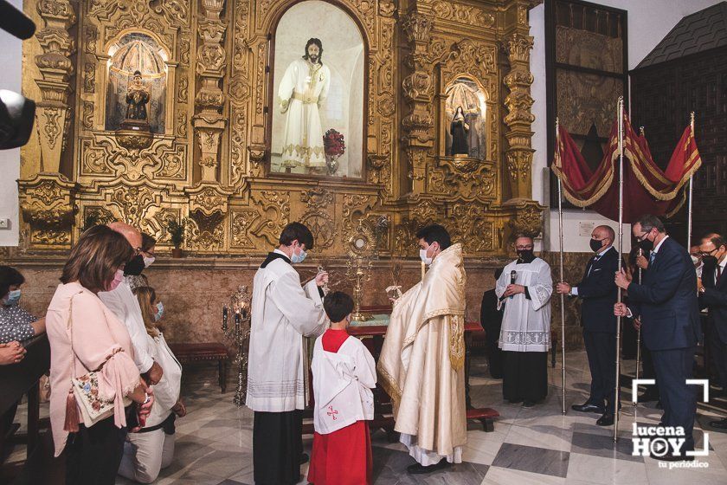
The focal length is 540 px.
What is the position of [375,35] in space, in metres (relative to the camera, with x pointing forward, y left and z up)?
(8.62, -0.18, 3.28)

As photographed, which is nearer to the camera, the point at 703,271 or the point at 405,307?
the point at 405,307

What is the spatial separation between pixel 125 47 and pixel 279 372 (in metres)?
5.62

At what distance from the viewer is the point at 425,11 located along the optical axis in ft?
28.0

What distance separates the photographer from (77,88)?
7086 mm

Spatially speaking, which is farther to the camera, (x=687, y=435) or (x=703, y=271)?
(x=703, y=271)

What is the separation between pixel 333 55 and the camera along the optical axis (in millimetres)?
8359

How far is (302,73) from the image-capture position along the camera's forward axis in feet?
26.7

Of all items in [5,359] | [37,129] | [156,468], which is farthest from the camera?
[37,129]

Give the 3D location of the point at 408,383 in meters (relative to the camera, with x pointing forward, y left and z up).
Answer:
(4.05, -0.34, -1.04)

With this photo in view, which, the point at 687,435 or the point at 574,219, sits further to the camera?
the point at 574,219

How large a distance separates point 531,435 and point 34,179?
6228 millimetres

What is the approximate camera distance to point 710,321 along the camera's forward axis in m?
5.95

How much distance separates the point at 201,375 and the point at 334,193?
10.5ft

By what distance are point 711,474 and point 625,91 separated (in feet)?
26.1

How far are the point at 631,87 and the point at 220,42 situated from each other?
764 cm

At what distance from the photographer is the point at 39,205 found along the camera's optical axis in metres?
6.51

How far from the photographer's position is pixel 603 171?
18.4 ft

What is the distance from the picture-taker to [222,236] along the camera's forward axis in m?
7.63

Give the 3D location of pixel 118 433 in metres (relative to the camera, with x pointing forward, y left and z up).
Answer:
(2.70, 1.22, -0.95)

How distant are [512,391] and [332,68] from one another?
17.4ft

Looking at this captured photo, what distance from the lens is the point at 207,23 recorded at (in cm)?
748

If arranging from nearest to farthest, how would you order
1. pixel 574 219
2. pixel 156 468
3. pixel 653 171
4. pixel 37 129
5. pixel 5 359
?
pixel 5 359, pixel 156 468, pixel 653 171, pixel 37 129, pixel 574 219
